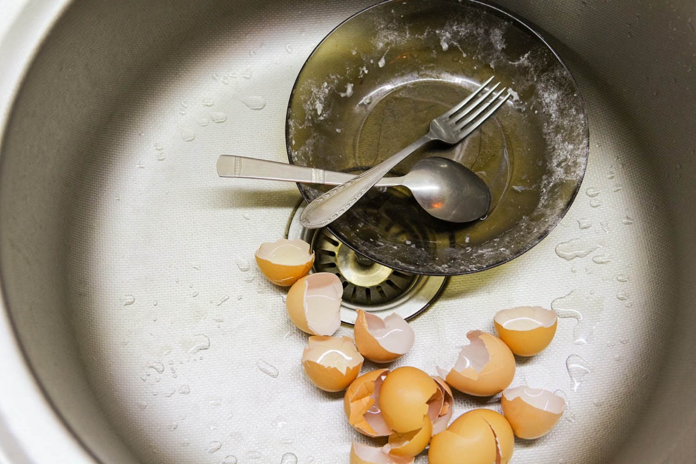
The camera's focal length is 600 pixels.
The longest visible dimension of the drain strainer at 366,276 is 11.3cm.
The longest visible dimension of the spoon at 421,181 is 18.7cm.
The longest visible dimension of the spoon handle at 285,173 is 12.1cm.
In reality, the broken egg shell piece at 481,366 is 4.3cm wide.
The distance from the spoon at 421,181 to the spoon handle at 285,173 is 9.3cm.
